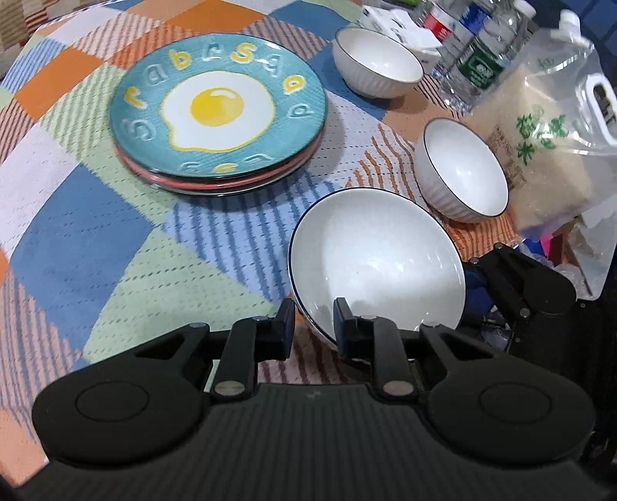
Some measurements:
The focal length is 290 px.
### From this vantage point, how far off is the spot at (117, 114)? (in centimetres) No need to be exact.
Its depth is about 19 centimetres.

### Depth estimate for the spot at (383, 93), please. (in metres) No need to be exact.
I'd say 0.30 metres.

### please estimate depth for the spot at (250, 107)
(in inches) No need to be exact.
About 10 inches from the camera.

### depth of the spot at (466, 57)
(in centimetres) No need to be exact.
Somewhere near 32 centimetres.

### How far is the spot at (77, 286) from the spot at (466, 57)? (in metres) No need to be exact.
Around 0.54 metres, point to point.

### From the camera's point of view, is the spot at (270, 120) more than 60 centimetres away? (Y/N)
N

